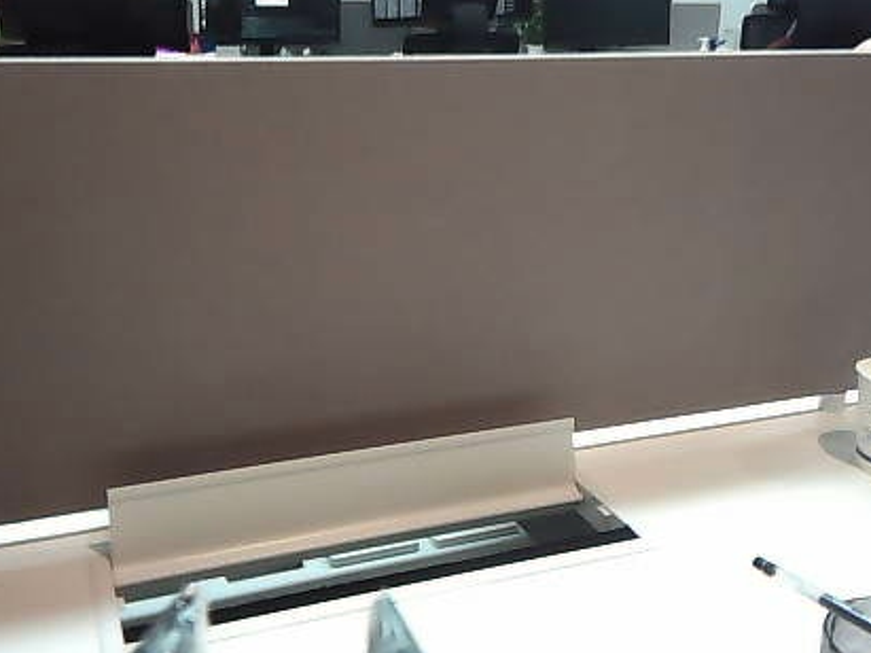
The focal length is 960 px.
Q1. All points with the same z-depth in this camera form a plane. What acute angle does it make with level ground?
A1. 68°

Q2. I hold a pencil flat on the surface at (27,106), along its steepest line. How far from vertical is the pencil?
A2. 2°

